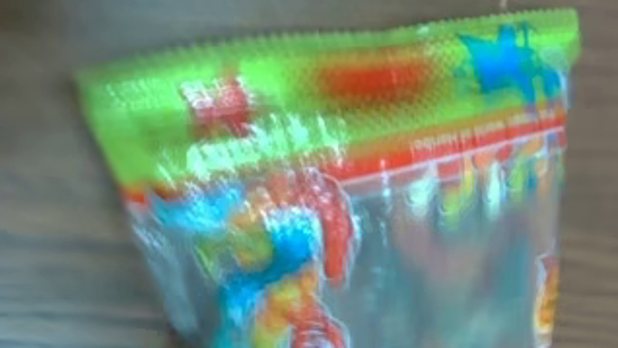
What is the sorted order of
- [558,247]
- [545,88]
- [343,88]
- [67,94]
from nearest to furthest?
1. [67,94]
2. [343,88]
3. [545,88]
4. [558,247]

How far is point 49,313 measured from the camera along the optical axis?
0.538 ft

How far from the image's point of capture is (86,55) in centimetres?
15.1

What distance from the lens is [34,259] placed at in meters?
0.159

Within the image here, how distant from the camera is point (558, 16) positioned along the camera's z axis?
0.206 meters

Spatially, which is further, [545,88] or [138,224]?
[545,88]

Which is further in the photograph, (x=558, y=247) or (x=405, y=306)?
(x=558, y=247)

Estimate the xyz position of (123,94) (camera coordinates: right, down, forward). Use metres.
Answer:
(-0.046, -0.020, 0.154)

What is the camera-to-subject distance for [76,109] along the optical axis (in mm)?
153

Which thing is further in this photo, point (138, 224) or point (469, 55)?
point (469, 55)

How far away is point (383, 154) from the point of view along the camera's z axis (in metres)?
0.176

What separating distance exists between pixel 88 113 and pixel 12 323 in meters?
0.061

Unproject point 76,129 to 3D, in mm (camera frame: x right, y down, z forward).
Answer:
(-58, -11, 154)

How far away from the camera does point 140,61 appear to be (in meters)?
0.157

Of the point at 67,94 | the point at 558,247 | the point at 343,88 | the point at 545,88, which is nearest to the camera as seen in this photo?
the point at 67,94

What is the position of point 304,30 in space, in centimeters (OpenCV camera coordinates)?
(-0.2, -3.9, 17.3)

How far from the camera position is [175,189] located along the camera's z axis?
160 mm

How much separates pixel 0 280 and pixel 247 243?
65 mm

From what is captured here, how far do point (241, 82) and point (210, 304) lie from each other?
2.37 inches

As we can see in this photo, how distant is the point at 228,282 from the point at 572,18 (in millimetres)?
137

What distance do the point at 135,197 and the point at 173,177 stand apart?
0.012m

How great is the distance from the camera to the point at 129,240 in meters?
0.168

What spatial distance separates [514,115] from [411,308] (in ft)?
0.212
